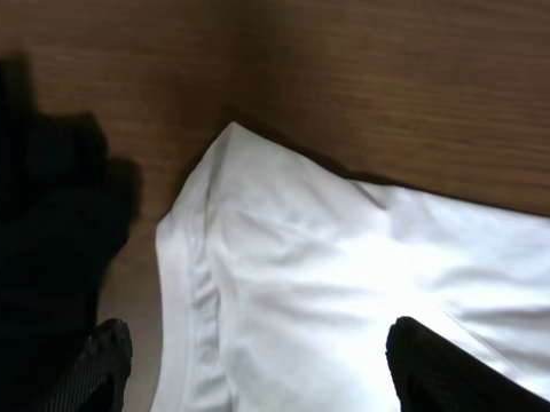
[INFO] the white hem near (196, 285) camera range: 9.1 inches
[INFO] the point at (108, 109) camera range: 9.1 inches
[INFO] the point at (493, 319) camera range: 10.2 inches
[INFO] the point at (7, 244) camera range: 7.3 inches
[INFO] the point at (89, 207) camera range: 7.8 inches
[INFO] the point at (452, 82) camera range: 10.6 inches
